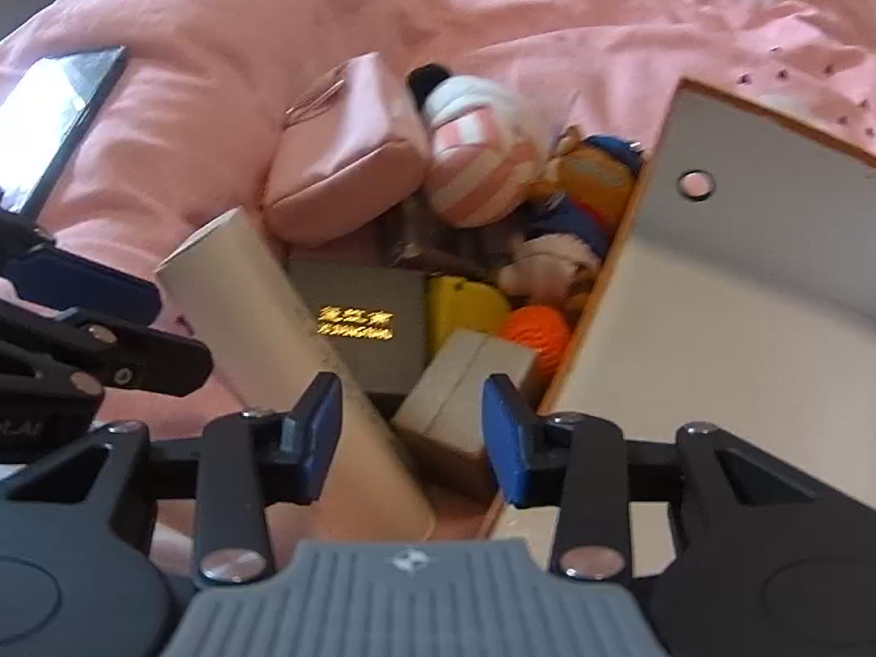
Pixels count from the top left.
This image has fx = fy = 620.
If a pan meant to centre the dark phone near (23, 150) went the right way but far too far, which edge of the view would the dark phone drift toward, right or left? right
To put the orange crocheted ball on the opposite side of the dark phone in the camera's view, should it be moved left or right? left
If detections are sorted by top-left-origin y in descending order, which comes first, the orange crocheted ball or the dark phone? the orange crocheted ball
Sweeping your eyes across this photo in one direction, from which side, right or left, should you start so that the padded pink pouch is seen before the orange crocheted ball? left
